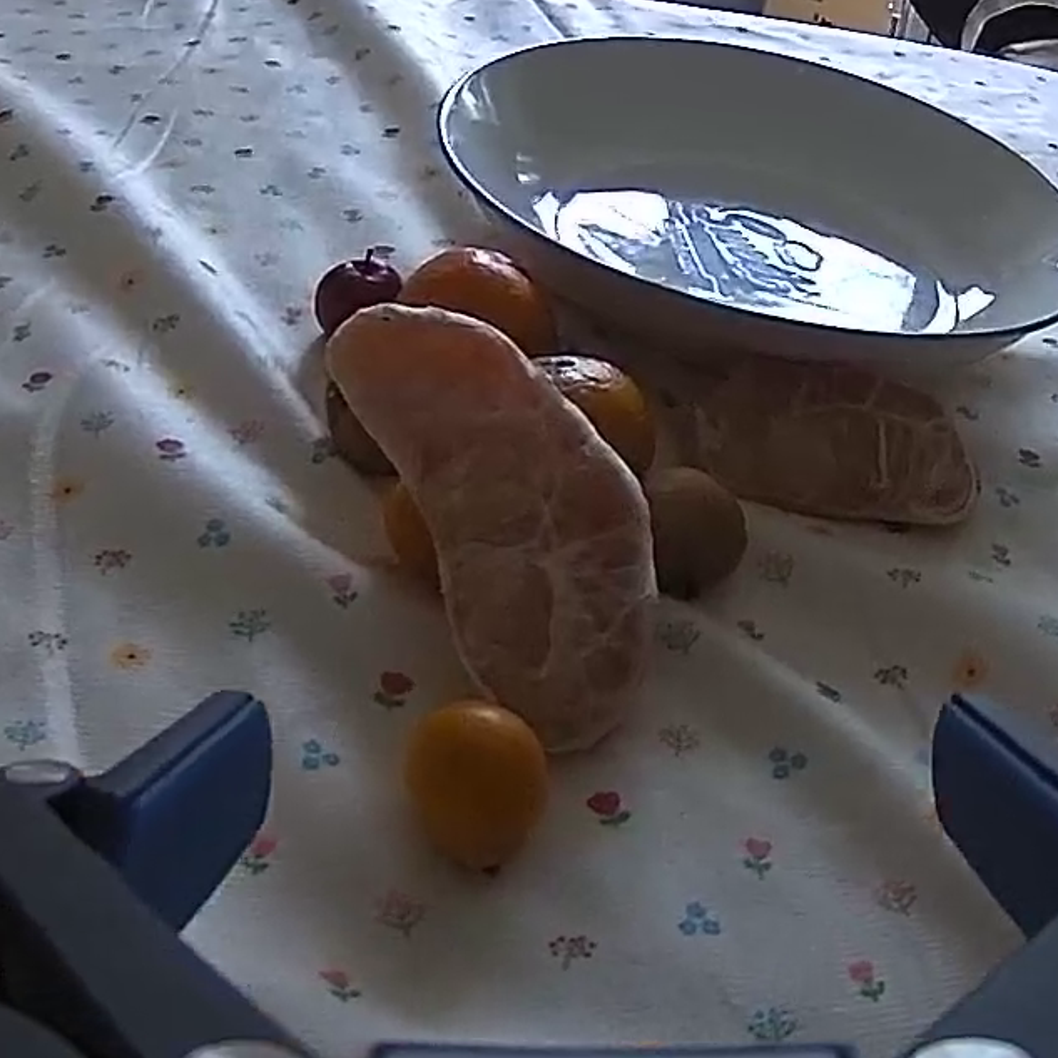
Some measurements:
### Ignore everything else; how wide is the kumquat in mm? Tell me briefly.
Side to side, the width of the kumquat is about 24 millimetres.

